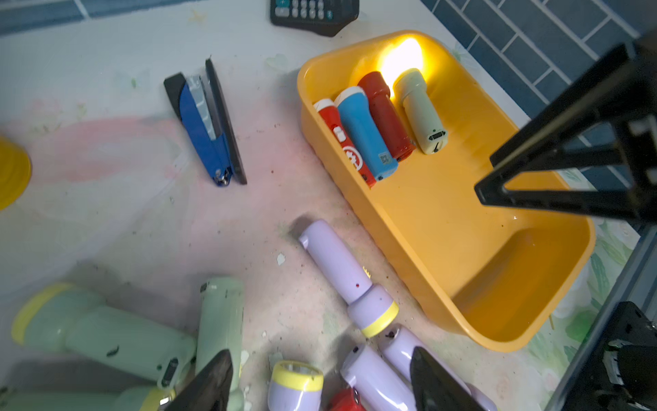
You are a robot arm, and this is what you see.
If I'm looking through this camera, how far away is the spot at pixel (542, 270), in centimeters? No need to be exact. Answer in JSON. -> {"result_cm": 28}
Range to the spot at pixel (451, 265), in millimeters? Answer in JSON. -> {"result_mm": 299}
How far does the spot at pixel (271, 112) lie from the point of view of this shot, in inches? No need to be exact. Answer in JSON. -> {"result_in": 13}
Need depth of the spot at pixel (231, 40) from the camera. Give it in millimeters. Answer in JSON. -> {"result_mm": 359}
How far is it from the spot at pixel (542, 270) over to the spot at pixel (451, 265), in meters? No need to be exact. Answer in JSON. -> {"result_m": 0.10}
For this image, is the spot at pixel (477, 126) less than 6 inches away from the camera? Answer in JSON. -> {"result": false}
